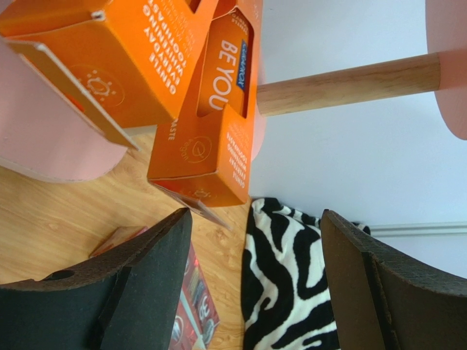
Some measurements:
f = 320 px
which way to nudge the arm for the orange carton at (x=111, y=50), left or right Should be left.
